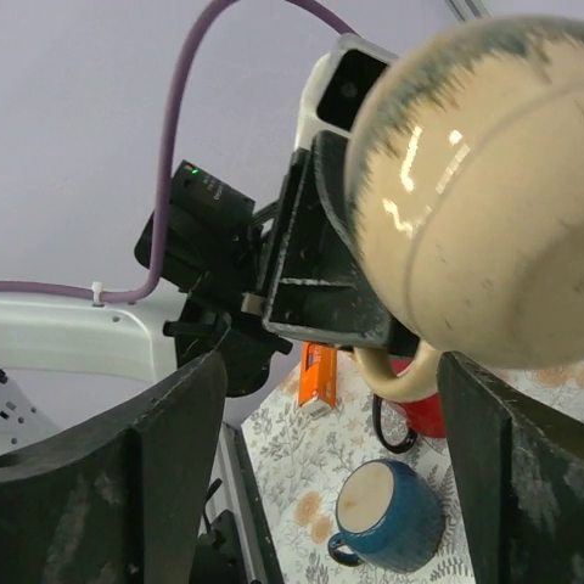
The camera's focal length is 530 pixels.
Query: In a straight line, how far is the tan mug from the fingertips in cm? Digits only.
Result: 7.3
